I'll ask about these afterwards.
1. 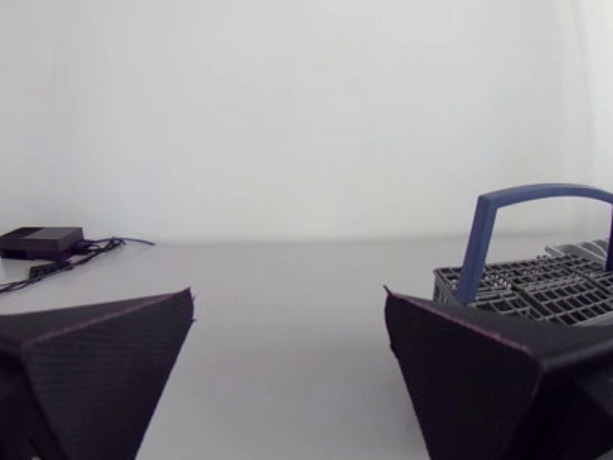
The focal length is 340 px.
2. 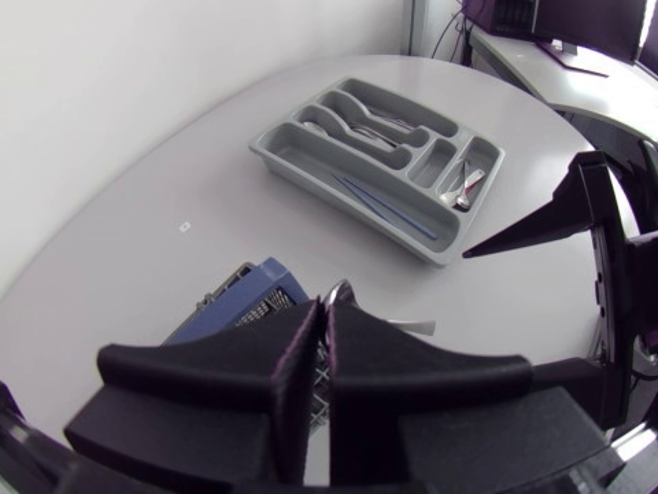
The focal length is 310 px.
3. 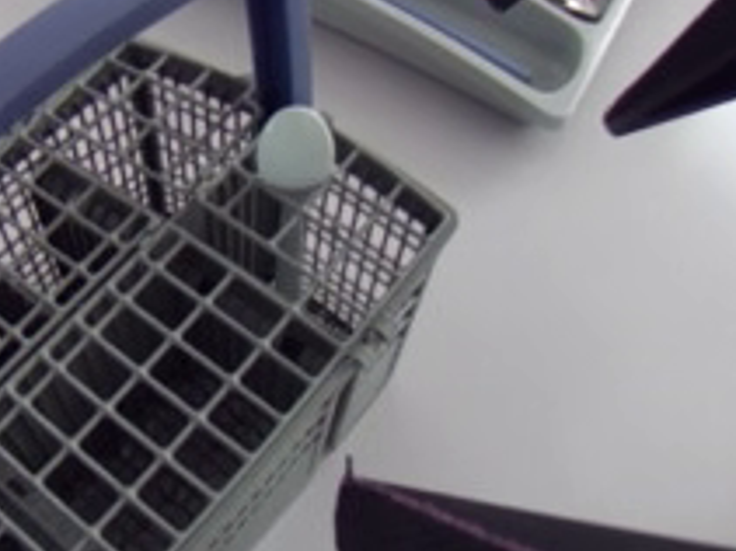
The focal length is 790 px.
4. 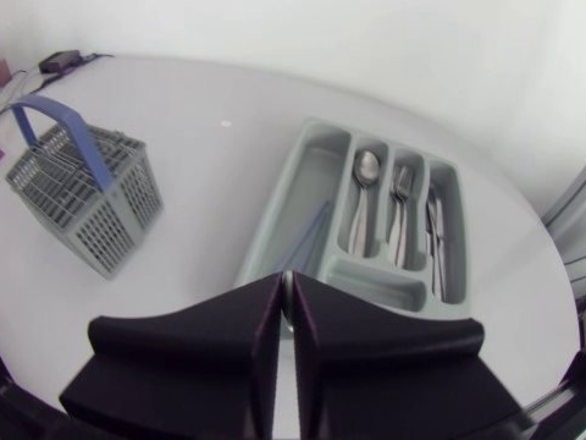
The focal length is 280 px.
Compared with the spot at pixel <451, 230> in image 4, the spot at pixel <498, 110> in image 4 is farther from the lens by 5.6 inches.
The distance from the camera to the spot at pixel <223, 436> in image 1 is 10.2 inches.
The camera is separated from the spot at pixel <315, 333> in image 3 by 9.2 inches.
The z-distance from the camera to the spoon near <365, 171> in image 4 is 17.3 inches.
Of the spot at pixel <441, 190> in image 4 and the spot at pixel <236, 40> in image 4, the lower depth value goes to the spot at pixel <441, 190> in image 4.
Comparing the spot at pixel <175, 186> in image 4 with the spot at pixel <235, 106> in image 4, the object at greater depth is the spot at pixel <235, 106> in image 4.
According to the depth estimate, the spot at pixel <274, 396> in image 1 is 12.5 inches from the camera.
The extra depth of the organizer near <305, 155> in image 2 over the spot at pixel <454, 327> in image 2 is 6.8 inches.
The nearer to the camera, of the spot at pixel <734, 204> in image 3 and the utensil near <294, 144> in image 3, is the utensil near <294, 144> in image 3.
